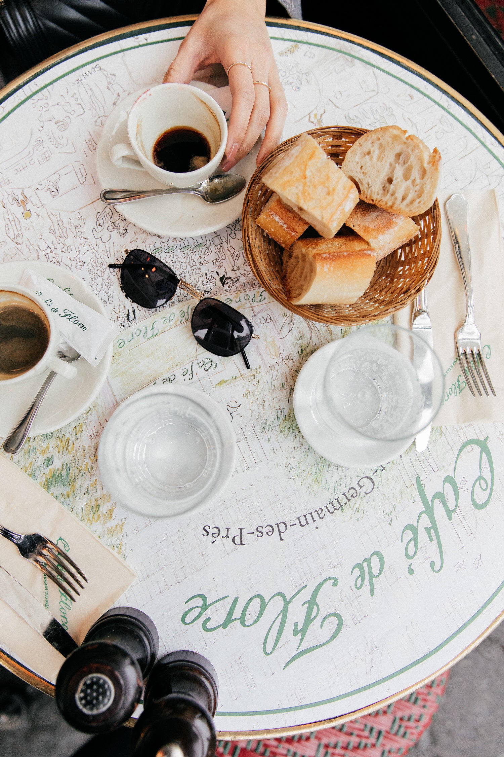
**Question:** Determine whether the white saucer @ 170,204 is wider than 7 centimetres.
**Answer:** yep

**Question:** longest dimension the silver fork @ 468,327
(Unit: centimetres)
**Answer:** Around 19.5 centimetres, longest side.

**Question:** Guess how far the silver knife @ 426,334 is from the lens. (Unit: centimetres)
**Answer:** The camera is 50.9 centimetres from the silver knife @ 426,334.

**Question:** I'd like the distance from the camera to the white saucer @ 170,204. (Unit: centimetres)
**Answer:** It's roughly 49.2 centimetres from the lens.

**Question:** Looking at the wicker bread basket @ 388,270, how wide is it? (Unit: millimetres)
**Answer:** I'd estimate 176 millimetres.

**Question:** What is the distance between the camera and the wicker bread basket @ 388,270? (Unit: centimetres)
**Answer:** Somewhere near 50.6 centimetres.

